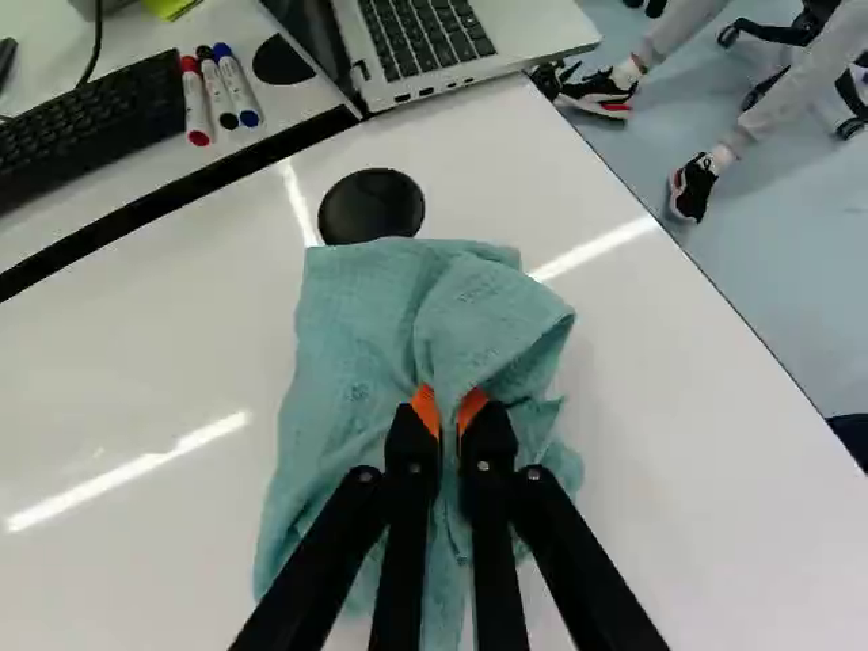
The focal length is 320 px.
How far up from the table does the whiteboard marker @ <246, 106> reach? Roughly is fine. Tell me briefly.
The whiteboard marker @ <246, 106> stands 2 cm high.
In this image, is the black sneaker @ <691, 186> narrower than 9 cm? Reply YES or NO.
NO
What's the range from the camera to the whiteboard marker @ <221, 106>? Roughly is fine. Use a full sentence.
In camera coordinates, the whiteboard marker @ <221, 106> has a depth of 30 cm.
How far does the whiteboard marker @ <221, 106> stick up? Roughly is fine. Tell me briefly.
The whiteboard marker @ <221, 106> stands 2 cm high.
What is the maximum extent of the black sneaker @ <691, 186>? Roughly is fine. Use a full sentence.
From one end to the other, the black sneaker @ <691, 186> is roughly 22 cm.
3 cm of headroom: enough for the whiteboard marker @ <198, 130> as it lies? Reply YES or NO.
YES
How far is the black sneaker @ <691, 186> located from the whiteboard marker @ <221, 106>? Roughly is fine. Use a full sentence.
The distance from the black sneaker @ <691, 186> to the whiteboard marker @ <221, 106> is 130 cm.
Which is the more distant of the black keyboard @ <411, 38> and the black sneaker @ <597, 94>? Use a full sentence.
Given the black keyboard @ <411, 38> and the black sneaker @ <597, 94>, the farther one from the lens is the black sneaker.
